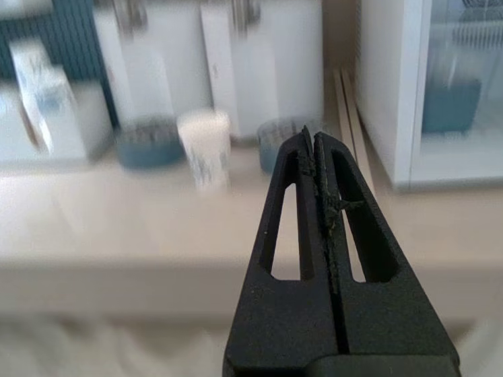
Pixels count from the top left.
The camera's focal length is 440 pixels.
> For my lab report, what is the width of the white cup at (204, 124), in centimetres?
6.2cm
> wondering how long the white cup at (204, 124) is
In centimetres, please.
12.3cm
> Tell me the distance from the viewpoint to the white cup at (204, 124). In centimetres, please.
64.0cm
